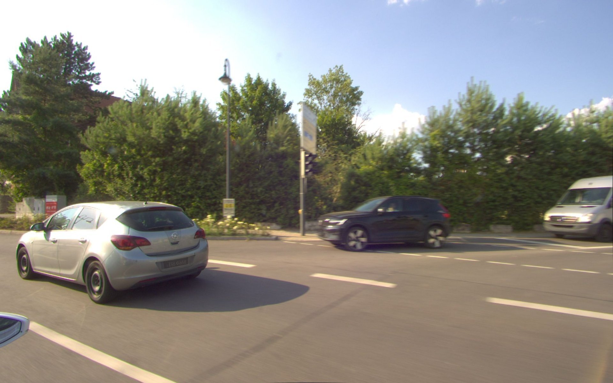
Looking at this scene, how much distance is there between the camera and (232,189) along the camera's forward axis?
49.8ft

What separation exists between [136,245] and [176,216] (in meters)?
0.87

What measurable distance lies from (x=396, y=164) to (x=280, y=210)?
19.6ft

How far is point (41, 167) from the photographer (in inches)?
827

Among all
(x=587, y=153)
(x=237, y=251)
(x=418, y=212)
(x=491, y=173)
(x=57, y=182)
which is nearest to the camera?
(x=237, y=251)

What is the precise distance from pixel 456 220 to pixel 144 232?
47.2 feet

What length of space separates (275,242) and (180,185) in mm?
7427

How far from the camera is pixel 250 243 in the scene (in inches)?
423

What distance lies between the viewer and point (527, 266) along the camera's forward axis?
705 cm

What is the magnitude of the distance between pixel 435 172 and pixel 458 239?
3669 millimetres

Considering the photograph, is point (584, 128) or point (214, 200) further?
point (584, 128)

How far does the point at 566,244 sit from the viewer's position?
1160cm

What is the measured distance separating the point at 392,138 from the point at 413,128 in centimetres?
107

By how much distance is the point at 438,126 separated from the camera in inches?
598

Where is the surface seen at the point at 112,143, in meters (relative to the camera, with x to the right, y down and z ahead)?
(-10.94, -2.93, 17.63)

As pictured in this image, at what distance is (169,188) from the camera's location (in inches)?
631

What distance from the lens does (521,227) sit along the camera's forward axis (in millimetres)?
15972

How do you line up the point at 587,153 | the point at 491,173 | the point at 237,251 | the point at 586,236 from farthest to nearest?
the point at 587,153 > the point at 491,173 > the point at 586,236 > the point at 237,251

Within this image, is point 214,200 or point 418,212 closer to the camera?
point 418,212

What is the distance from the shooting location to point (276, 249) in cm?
956

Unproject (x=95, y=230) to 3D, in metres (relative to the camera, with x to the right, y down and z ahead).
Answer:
(-3.26, 0.49, 4.85)

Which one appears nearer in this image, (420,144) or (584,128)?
(420,144)

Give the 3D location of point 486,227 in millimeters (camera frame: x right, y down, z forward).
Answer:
(9069, 1447, 15845)
